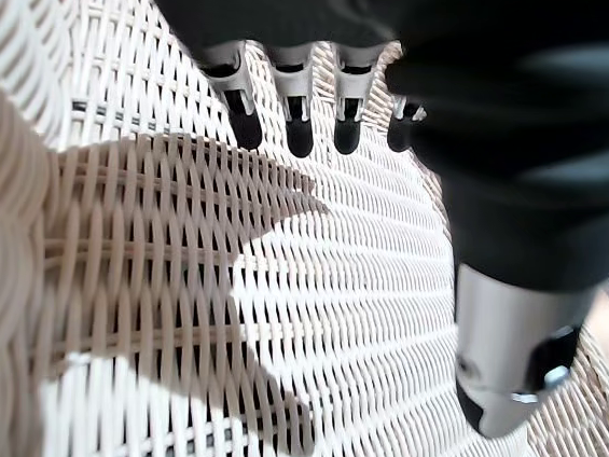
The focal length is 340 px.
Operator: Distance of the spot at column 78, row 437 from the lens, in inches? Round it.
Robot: 3
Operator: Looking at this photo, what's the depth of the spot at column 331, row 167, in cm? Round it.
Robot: 23
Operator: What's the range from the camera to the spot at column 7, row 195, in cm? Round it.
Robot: 9
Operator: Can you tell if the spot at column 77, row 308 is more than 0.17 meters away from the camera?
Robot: no
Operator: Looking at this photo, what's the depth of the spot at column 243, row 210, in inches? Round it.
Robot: 6
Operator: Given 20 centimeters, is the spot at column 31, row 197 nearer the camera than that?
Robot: yes
